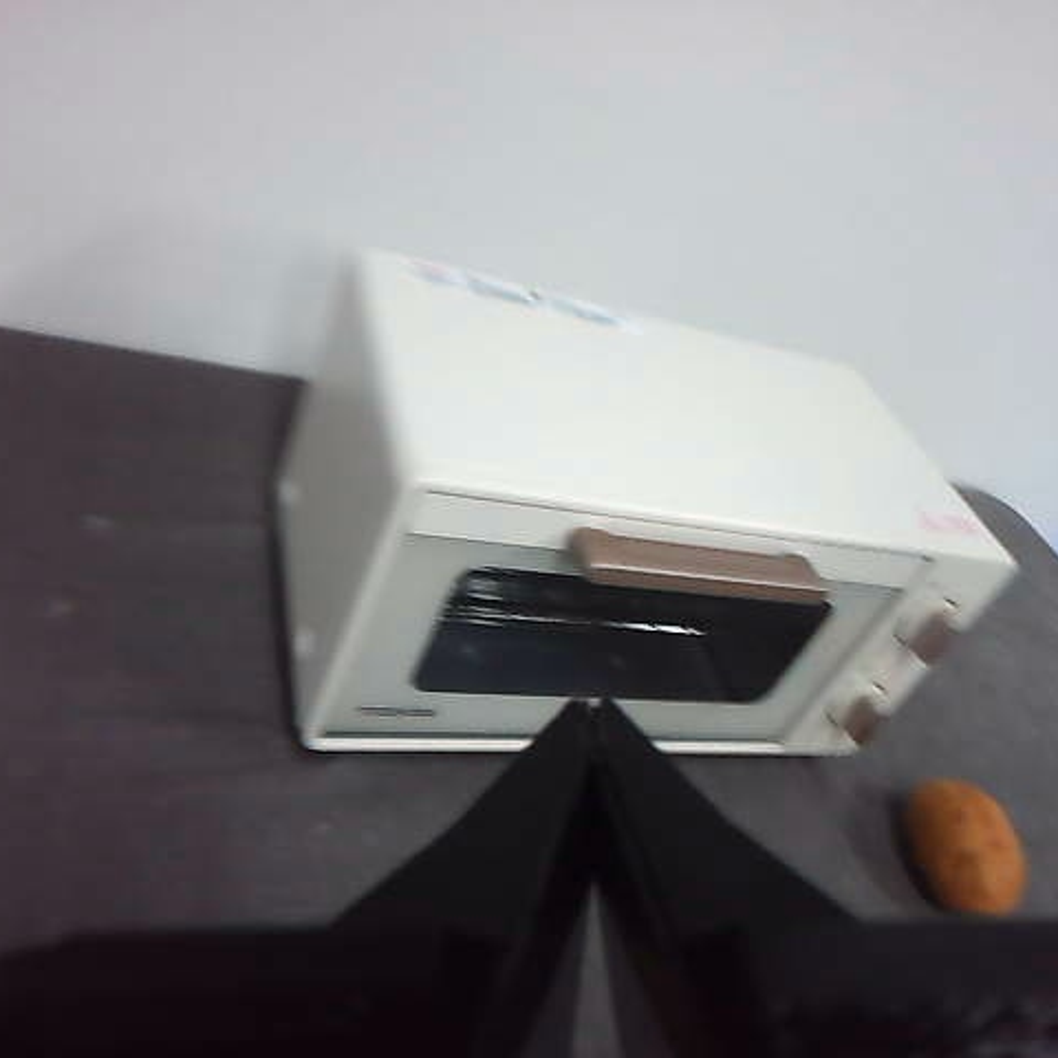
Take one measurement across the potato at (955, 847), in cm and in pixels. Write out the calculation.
True size ≈ 7.7 cm
Opposite edges: (898, 847), (1023, 847)
Size in pixels = 1023 − 898 = 125 px
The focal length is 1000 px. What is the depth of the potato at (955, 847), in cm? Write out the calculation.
Distance = focal length × true size ÷ size in pixels = 1000 × 7.7 ÷ 125 = 61.6 cm
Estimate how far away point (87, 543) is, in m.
0.576
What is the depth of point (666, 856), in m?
0.088
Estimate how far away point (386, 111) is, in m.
0.671
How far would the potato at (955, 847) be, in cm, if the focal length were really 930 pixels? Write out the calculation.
Distance = focal length × true size ÷ size in pixels = 930 × 7.7 ÷ 125 = 57.3 cm
